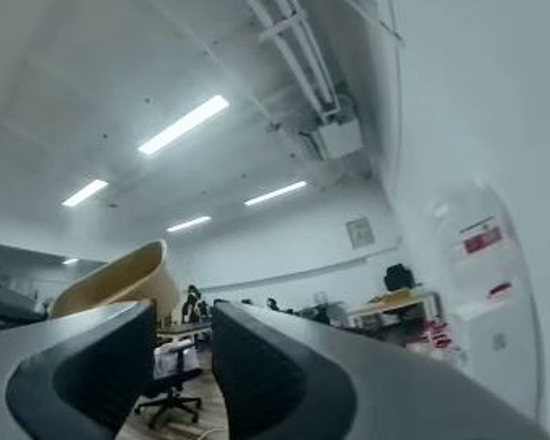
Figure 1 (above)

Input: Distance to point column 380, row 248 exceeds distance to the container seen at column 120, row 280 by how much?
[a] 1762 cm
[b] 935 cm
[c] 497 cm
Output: [c] 497 cm
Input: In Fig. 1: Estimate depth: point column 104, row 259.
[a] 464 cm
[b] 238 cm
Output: [a] 464 cm
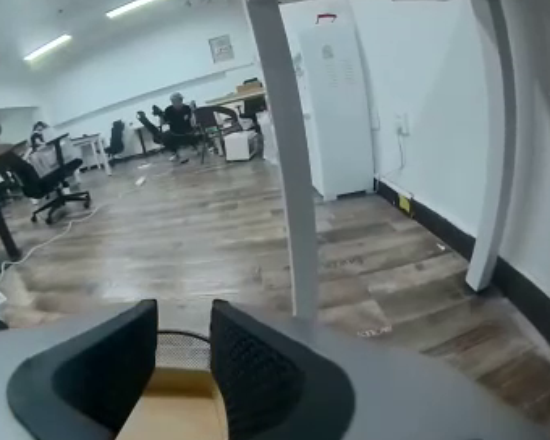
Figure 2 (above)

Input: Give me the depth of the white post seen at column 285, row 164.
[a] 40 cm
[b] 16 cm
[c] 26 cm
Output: [a] 40 cm
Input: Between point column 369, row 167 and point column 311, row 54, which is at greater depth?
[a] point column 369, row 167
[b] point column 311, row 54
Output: [a] point column 369, row 167
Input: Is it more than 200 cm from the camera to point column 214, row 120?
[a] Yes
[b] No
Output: [a] Yes
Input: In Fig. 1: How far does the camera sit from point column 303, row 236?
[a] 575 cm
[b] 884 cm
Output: [a] 575 cm
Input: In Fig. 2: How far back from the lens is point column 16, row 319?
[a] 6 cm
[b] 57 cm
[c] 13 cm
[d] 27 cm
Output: [b] 57 cm
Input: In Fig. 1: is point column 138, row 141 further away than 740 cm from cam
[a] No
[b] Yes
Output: [a] No
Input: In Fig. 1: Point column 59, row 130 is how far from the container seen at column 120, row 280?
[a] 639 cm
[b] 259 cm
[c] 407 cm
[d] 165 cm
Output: [c] 407 cm
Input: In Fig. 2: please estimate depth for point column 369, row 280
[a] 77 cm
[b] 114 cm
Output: [a] 77 cm
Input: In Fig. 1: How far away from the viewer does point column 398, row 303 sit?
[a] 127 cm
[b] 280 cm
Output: [b] 280 cm
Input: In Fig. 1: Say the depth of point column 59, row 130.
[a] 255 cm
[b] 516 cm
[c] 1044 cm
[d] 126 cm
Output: [a] 255 cm
